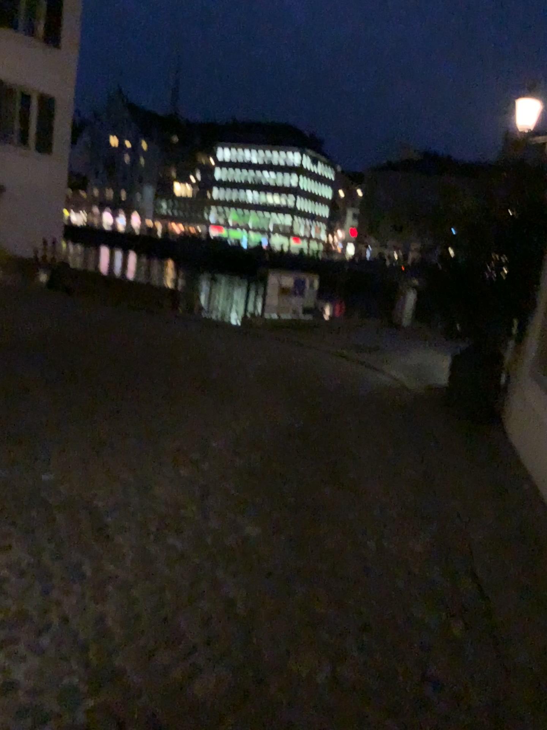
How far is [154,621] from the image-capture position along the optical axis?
220cm

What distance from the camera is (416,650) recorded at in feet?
7.50

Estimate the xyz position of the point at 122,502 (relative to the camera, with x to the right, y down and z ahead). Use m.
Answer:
(-0.78, 0.76, 3.19)

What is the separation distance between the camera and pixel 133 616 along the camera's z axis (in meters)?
2.21

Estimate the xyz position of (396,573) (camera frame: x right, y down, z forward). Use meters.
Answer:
(0.59, 1.02, 2.89)

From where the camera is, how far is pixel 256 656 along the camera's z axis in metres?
2.10

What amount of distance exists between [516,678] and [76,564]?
175cm

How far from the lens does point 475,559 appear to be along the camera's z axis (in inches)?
125

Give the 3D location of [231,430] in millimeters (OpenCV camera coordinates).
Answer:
(-335, 591, 4898)

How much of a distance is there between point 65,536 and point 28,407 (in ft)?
6.88

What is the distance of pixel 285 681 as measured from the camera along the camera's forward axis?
6.52ft

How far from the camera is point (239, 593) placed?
97.7 inches

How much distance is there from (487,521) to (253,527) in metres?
1.54

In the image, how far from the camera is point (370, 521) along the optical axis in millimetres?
3461

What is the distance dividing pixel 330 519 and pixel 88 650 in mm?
1694

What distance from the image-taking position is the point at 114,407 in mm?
4996

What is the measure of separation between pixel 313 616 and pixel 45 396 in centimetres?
334
